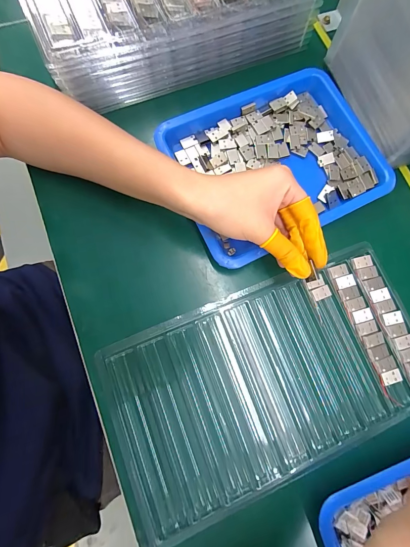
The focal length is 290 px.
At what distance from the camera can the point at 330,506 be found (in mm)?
244

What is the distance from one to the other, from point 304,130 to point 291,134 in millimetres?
16

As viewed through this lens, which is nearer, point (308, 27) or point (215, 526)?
point (215, 526)

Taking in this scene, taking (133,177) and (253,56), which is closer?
(133,177)

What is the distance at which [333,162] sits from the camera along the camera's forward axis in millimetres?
301

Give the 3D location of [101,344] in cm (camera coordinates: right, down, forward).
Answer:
(-9.4, 6.2, 28.9)

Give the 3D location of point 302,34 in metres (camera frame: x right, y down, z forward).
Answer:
(0.117, -0.288, 0.311)

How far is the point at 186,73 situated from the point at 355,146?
209 millimetres

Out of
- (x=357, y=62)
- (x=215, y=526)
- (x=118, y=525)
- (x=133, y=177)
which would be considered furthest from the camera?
(x=118, y=525)

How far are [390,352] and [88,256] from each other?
313mm

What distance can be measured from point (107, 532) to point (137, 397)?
0.960 m

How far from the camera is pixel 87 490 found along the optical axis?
42.8 centimetres

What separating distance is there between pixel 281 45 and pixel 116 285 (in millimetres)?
338

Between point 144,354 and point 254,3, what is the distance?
36.6 centimetres

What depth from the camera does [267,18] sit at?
0.277 meters

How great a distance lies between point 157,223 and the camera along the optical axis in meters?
0.306

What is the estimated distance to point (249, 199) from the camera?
8.66 inches

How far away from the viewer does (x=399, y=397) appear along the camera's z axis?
270 mm

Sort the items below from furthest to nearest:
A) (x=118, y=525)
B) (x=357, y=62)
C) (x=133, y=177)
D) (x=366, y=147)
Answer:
(x=118, y=525)
(x=357, y=62)
(x=366, y=147)
(x=133, y=177)

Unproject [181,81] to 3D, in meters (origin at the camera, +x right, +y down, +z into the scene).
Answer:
(-0.026, -0.227, 0.322)

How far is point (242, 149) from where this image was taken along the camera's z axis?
0.304m

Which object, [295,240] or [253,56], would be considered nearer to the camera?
[295,240]

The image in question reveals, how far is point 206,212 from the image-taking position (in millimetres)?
221
